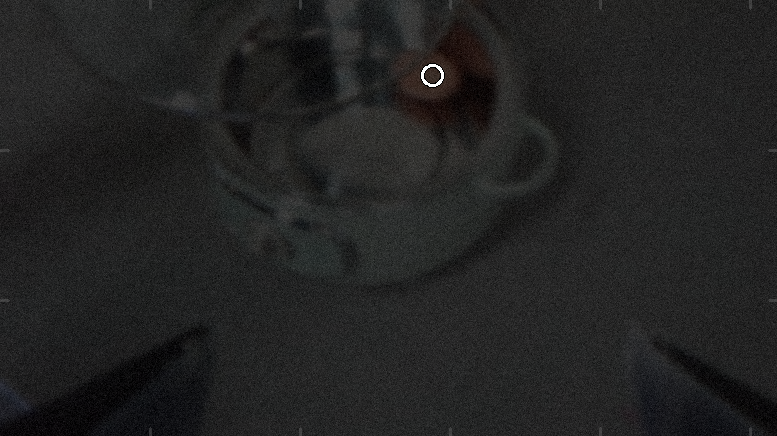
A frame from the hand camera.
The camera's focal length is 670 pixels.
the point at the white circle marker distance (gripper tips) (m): 0.445
